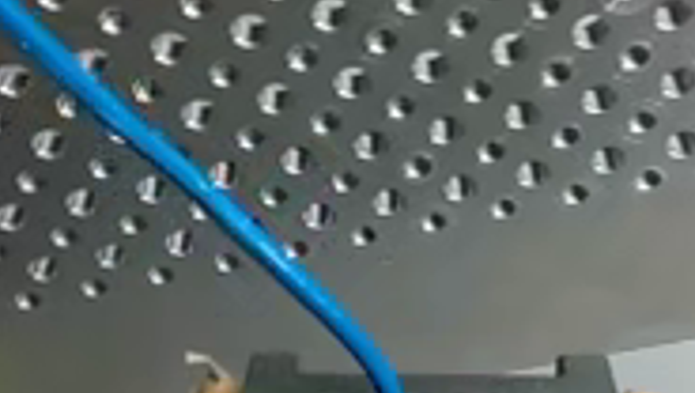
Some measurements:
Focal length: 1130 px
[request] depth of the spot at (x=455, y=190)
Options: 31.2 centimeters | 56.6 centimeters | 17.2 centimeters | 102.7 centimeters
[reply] 31.2 centimeters
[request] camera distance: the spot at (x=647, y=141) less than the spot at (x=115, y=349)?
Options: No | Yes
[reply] Yes
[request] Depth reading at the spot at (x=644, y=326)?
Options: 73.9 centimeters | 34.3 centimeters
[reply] 34.3 centimeters
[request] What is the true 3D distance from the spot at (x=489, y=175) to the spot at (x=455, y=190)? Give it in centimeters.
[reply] 1.1 centimeters.
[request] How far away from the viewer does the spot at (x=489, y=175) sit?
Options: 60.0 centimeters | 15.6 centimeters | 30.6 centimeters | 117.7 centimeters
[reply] 30.6 centimeters
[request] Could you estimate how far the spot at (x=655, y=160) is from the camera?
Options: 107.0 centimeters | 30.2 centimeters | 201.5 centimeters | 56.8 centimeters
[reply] 30.2 centimeters
